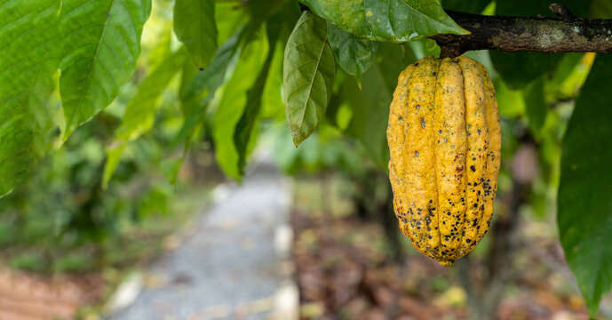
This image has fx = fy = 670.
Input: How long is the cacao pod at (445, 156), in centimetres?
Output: 19
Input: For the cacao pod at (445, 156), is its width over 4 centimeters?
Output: yes
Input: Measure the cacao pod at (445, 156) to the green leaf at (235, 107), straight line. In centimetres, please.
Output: 47
